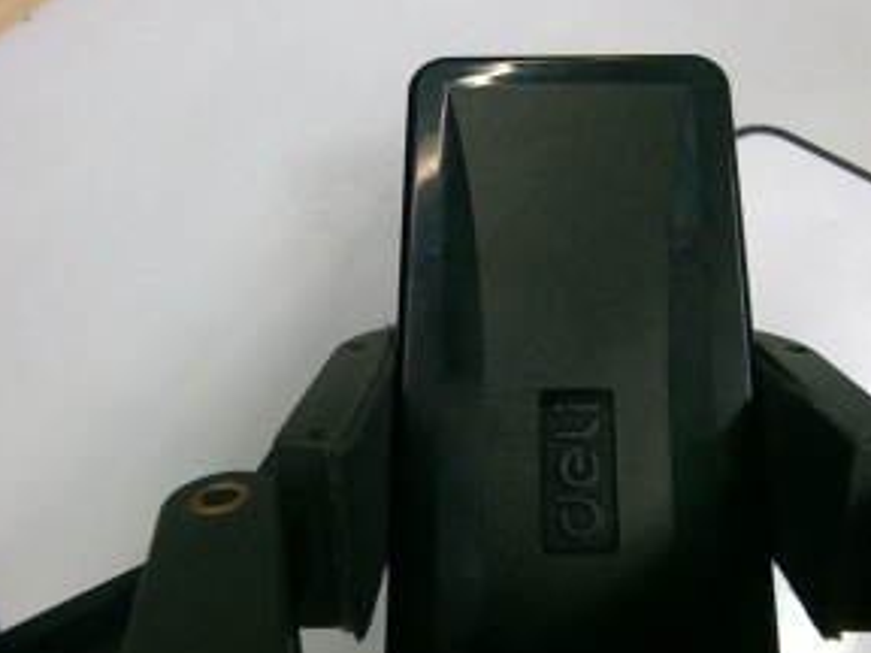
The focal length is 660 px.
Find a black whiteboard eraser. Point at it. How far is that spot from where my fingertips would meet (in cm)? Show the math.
Where the fingertips would meet: pixel (567, 379), depth ≈ 11.4 cm
Black whiteboard eraser: pixel (573, 382), depth ≈ 8.0 cm
Ahead = object depth − fingertip depth = 8.0 − 11.4 = -3.4 cm
Right of the fingertips ≈ -0.2 cm
Down from the fingertips ≈ -0.2 cm
Total distance = √(ahead² + right² + down²) = √((-3.4)² + (-0.2)² + (-0.2)²) = 3.4 cm
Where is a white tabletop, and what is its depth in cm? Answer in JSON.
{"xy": [143, 231], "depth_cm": 21.8}
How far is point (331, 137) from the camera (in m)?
0.23
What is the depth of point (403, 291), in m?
0.09
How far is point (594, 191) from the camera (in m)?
0.09
